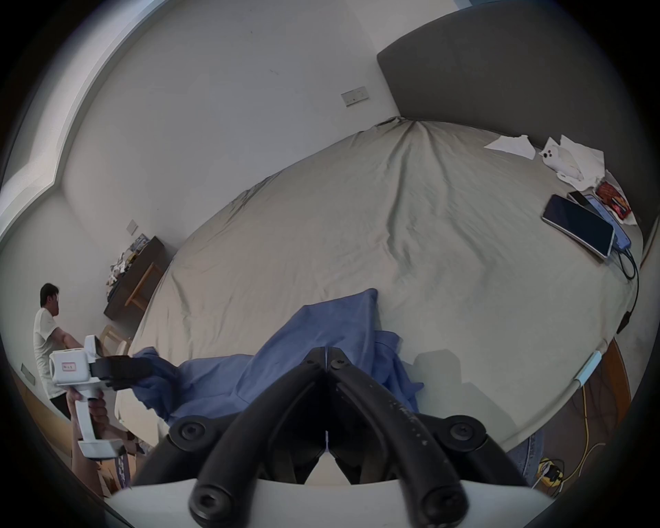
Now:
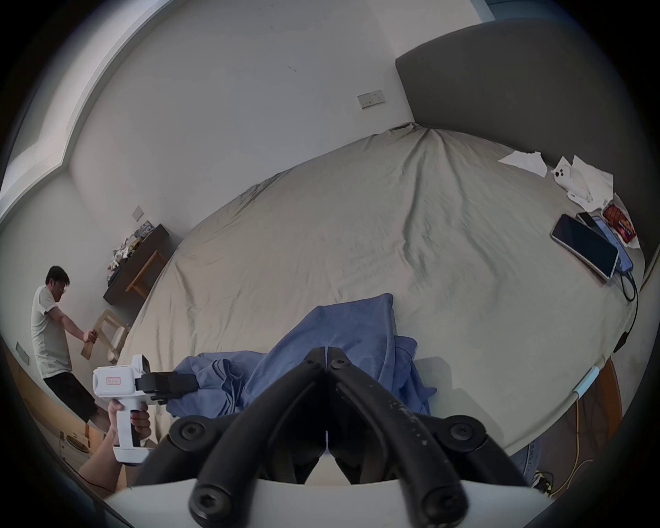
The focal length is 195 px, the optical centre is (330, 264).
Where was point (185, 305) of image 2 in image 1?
[181, 314]
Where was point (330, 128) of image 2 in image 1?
[315, 128]
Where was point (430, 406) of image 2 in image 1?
[418, 401]
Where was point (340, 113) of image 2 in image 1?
[324, 113]
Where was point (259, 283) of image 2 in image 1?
[250, 287]
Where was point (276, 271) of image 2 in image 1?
[265, 273]
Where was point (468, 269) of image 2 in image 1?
[454, 258]
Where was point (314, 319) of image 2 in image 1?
[300, 318]
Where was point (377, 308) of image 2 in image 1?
[361, 304]
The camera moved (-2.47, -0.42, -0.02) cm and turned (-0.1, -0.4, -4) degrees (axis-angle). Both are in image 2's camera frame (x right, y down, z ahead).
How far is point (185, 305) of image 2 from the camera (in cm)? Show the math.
Same point in image 1: (181, 314)
Lens distortion: too large to triangulate
Depth by eye ≈ 52.6 cm
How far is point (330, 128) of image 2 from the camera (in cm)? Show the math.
Same point in image 1: (315, 128)
Lens distortion: too large to triangulate
Depth by eye ≈ 110.3 cm
